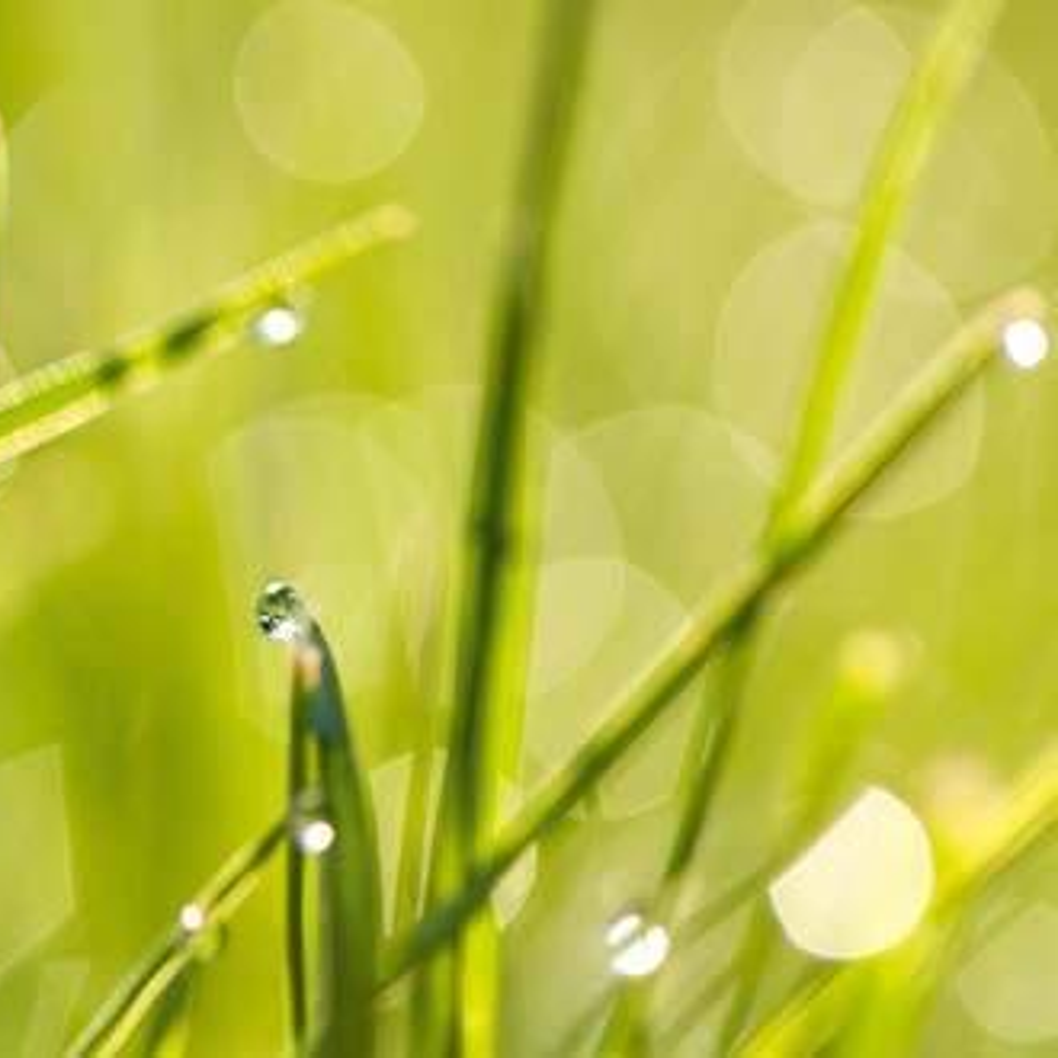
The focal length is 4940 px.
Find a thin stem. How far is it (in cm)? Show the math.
Pixel: (296, 876)
Edges: (296, 697), (296, 1046)
Apparent size = 1046 - 697 = 349 px
Actual size ≈ 1.4 cm
Depth = focal length · actual size / apparent size = 4940 · 1.4 / 349 = 19.8 cm
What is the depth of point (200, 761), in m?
0.27
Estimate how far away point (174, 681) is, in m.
0.28
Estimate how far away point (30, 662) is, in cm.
29.5
